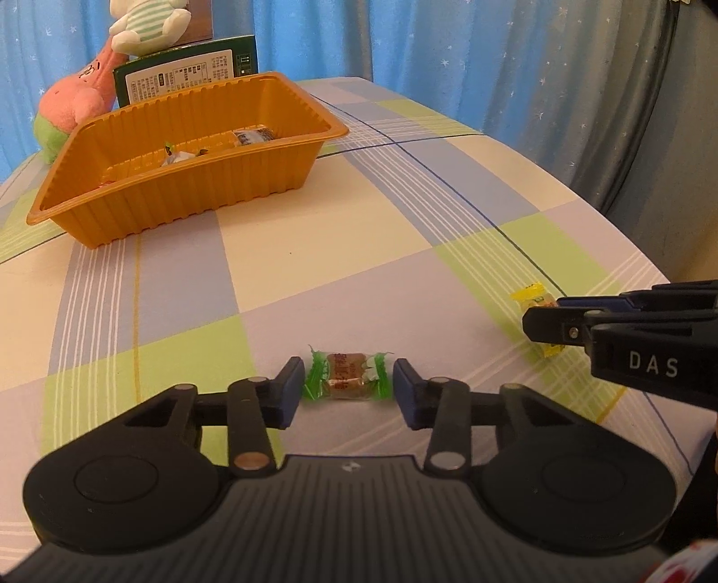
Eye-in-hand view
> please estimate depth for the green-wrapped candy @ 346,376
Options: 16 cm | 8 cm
16 cm
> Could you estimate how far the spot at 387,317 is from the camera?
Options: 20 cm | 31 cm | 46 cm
20 cm
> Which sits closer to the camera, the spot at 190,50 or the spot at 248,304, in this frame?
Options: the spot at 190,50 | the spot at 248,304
the spot at 248,304
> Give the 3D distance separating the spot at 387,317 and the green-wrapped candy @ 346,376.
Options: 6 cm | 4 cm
6 cm
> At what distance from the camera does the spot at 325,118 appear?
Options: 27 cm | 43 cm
27 cm
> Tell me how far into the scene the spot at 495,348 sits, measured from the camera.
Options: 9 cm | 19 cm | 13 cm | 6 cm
19 cm
